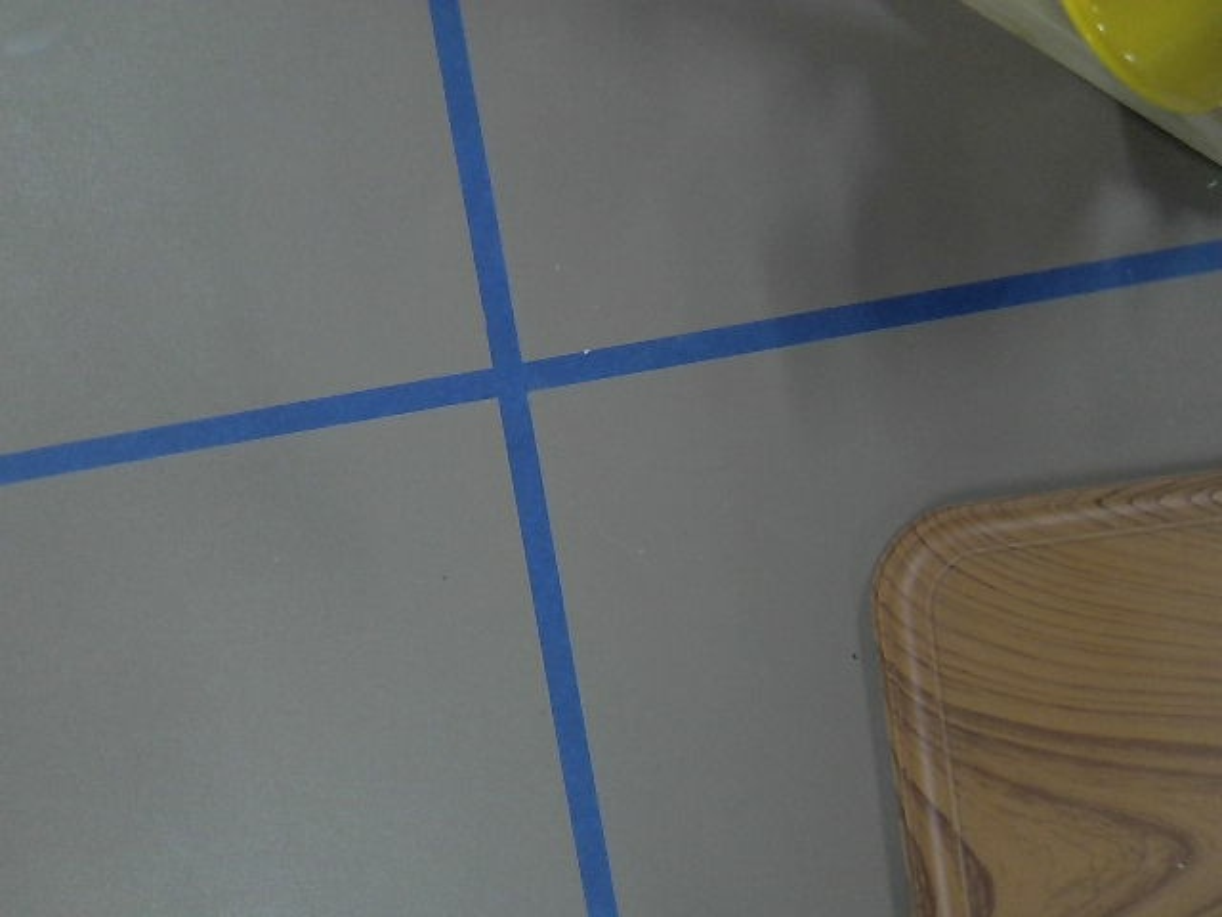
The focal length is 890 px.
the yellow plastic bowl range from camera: 221 millimetres.
